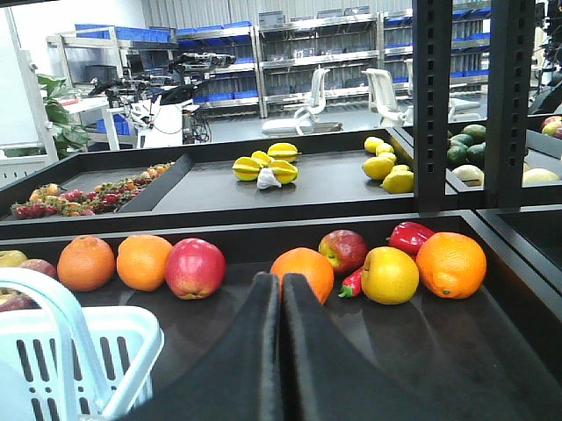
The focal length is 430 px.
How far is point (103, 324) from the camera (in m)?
0.391
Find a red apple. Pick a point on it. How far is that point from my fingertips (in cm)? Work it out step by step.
Where the fingertips would meet: pixel (281, 303), depth ≈ 12.0 cm
Red apple: pixel (196, 263), depth ≈ 66.6 cm
Ahead = object depth - fingertip depth = 66.6 - 12.0 = 54.6 cm
Right of the fingertips ≈ -12.9 cm
Down from the fingertips ≈ 7.6 cm
Distance = √(ahead² + right² + down²) = √(54.6² + (-12.9)² + 7.6²) = 56.6 cm
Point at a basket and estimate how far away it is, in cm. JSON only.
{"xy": [47, 381], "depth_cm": 41.5}
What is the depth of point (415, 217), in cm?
76.7
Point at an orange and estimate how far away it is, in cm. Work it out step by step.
Pixel: (450, 259)
Opposite edges: (449, 298), (453, 233)
Size in the image = √((453 - 449)² + (298 - 233)²) = 65 px
Real size ≈ 9.3 cm
Distance from the camera = focal length · real size / size in the image = 430 · 9.3 / 65 = 61.5 cm
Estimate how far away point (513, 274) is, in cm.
57.5
